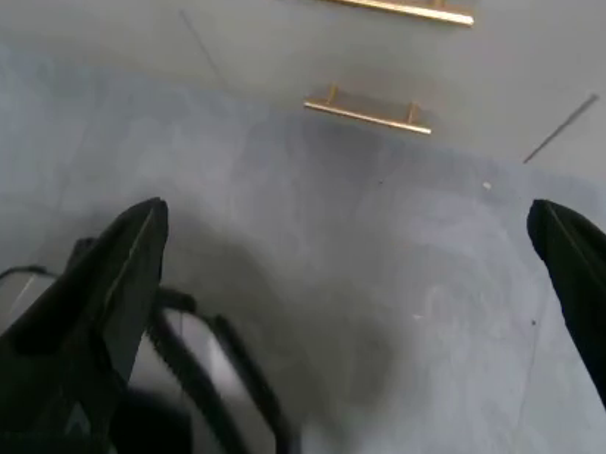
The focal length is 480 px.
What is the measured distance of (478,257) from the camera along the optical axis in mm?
695

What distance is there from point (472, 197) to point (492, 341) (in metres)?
0.210

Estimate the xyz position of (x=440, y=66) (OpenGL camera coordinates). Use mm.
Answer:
(130, 152, -448)

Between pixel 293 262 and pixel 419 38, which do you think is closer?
pixel 419 38

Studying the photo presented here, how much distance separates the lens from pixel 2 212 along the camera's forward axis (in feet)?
2.655

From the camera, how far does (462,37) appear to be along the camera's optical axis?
1.287 feet

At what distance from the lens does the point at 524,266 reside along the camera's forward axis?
27.00 inches

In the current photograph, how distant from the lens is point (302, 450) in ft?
2.262

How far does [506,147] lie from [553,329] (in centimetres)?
26.9

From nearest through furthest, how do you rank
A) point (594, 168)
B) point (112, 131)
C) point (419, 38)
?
point (419, 38) < point (594, 168) < point (112, 131)

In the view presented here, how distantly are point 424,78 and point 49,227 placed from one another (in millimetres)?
637

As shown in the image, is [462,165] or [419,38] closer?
[419,38]

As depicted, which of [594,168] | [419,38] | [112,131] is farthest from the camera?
[112,131]

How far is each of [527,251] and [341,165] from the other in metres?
0.304

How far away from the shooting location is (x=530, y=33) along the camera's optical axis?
1.203 feet

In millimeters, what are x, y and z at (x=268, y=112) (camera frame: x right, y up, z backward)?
(-53, 183, -767)

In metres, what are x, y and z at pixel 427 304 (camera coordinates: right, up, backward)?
(0.180, -0.112, -0.691)

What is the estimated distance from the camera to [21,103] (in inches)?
32.51

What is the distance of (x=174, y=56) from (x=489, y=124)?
388 millimetres

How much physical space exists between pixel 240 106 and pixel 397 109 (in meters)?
0.302

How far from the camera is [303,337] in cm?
71.0

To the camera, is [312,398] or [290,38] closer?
[290,38]

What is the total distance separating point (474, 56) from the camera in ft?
1.369
